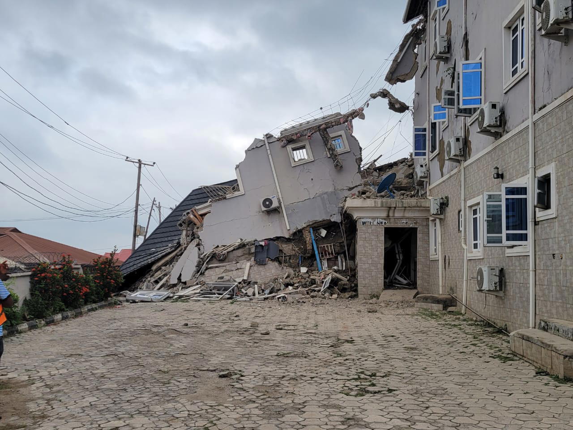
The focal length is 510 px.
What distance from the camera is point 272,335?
34.5 ft

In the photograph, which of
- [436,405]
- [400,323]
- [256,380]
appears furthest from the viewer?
[400,323]

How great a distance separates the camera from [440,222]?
1605 cm

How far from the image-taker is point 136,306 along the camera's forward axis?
59.4 feet

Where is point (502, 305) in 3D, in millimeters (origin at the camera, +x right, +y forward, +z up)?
(4474, 10500, -1878)

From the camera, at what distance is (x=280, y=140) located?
22828 mm

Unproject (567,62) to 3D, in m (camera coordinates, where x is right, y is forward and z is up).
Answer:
(4.33, 7.81, 2.35)

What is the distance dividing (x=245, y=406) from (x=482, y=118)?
8.13 metres

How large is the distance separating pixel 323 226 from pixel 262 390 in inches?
637

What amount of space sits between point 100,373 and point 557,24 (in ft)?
27.1

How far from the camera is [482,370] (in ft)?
23.3

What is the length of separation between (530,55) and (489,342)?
5.25m

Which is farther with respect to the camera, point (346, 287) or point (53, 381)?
point (346, 287)

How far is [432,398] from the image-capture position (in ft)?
18.6

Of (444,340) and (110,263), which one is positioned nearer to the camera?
(444,340)

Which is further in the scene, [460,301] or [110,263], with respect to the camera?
[110,263]

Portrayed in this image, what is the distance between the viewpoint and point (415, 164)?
19484mm

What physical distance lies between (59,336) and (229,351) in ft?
14.2

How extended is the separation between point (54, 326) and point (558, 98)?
11678mm

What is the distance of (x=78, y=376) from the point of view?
6.89m

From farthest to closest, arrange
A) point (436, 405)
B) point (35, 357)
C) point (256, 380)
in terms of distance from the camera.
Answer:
point (35, 357) → point (256, 380) → point (436, 405)

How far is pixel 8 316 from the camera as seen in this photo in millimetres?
10953

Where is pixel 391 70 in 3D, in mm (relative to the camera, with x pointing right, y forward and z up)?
(4387, 21188, 6034)
